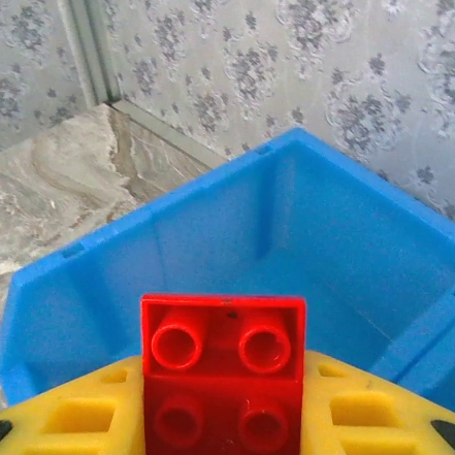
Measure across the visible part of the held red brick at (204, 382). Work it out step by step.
Actual span ≈ 3.0 cm
Edges: (143, 382), (302, 382)
Apparent span = 302 − 143 = 159 px
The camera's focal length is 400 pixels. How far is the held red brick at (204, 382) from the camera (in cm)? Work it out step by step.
Depth = focal length × actual span ÷ apparent span = 400 × 3.0 ÷ 159 = 7.5 cm
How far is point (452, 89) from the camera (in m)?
0.249
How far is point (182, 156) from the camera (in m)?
0.444
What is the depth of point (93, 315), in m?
0.245
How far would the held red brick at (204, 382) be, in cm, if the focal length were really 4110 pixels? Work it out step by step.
Depth = focal length × actual span ÷ apparent span = 4110 × 3.0 ÷ 159 = 77.5 cm
